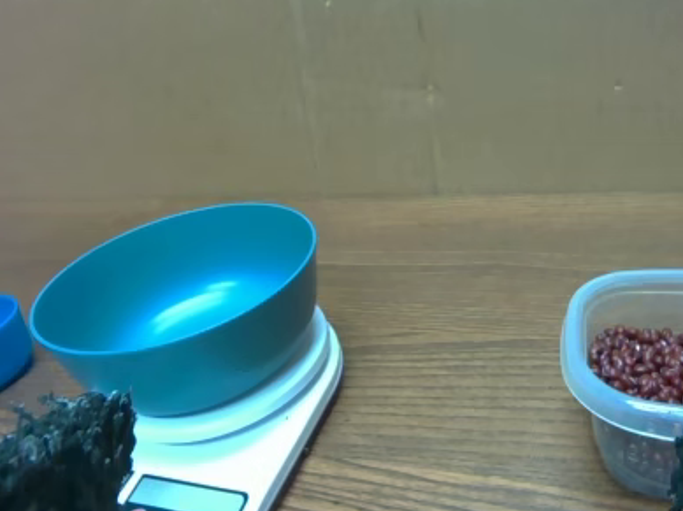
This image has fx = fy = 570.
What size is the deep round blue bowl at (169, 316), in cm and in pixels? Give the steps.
Physical size ≈ 13.6 cm
Edge pixels: (61, 362), (313, 261)
Apparent size = √((313 − 61)² + (362 − 261)²) = 271 px
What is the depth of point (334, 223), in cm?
61.7
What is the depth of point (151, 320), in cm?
39.6
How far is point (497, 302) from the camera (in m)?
0.447
